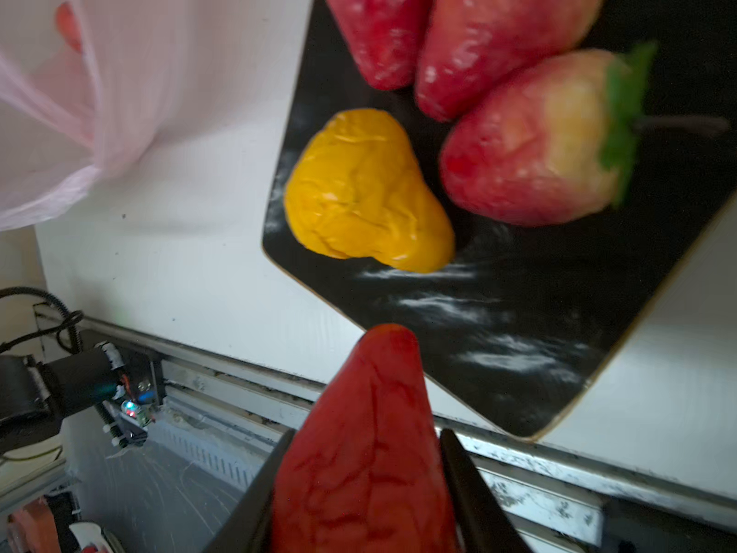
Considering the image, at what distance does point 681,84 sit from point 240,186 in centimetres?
25.7

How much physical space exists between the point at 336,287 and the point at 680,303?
0.165 metres

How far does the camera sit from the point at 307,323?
238mm

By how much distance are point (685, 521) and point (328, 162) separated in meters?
0.218

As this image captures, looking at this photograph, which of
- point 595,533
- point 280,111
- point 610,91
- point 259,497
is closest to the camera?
point 259,497

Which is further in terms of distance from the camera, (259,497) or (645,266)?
(645,266)

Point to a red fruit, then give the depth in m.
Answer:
(363, 478), 0.068 m

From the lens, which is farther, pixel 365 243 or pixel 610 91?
pixel 365 243

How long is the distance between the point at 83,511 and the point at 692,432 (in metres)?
0.911

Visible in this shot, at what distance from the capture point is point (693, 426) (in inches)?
5.27

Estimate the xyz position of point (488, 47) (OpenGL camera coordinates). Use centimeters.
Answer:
(4.0, 7.2, -10.2)

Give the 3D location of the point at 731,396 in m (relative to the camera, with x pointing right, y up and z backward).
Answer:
(0.148, -0.046, -0.126)

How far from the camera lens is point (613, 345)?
13.2cm

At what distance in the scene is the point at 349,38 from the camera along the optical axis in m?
0.142

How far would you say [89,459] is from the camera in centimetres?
54.0

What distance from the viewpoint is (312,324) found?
23.7cm

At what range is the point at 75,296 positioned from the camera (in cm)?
46.2

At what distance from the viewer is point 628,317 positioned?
0.127 m
